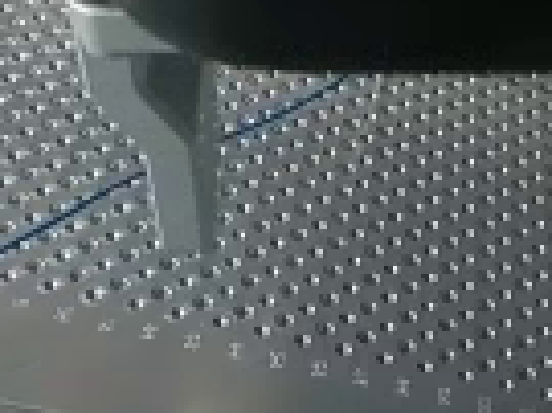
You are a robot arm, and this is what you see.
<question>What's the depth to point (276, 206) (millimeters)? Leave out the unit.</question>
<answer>649</answer>
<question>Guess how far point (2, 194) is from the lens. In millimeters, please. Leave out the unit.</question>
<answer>618</answer>
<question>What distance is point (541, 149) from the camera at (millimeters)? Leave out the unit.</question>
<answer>727</answer>
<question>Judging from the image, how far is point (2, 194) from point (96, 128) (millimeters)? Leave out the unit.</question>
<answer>70</answer>
